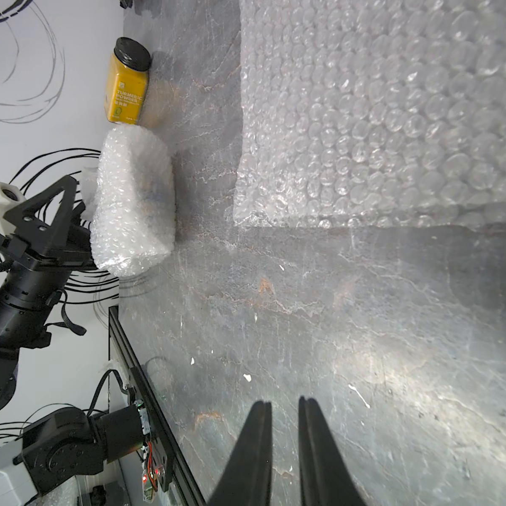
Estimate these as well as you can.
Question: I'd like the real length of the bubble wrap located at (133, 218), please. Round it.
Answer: 0.15 metres.

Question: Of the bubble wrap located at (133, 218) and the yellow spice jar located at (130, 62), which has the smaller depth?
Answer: The bubble wrap.

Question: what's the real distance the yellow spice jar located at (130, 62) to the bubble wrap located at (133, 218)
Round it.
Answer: 0.23 metres.

